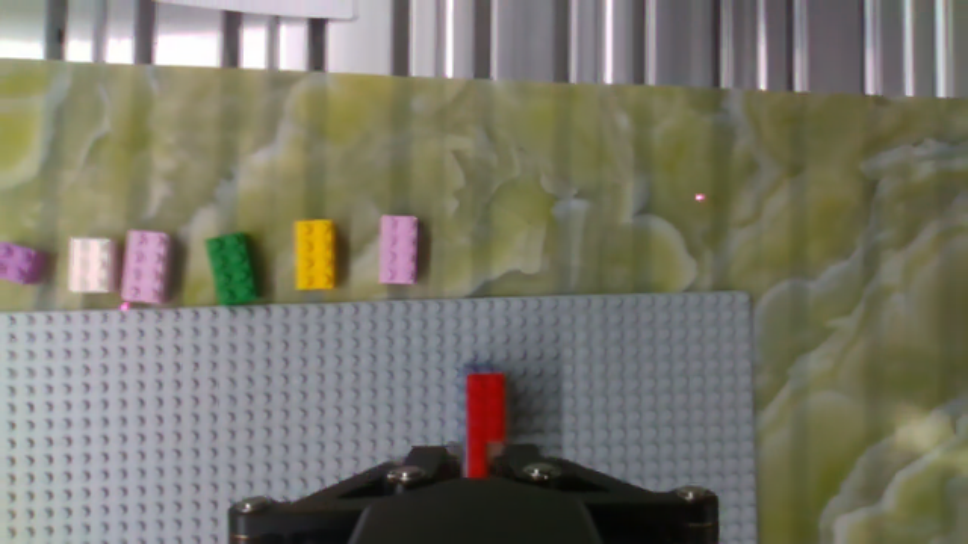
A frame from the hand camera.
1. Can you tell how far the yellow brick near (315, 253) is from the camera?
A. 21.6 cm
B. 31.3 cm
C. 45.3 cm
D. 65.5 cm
B
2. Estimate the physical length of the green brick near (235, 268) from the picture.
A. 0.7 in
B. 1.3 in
B
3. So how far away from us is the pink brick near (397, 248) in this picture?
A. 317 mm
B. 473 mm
A
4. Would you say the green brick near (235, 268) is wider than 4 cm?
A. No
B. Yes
A
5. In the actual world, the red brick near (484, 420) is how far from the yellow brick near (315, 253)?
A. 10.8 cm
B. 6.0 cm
A
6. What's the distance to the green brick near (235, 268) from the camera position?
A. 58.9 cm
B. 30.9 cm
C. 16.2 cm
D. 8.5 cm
B
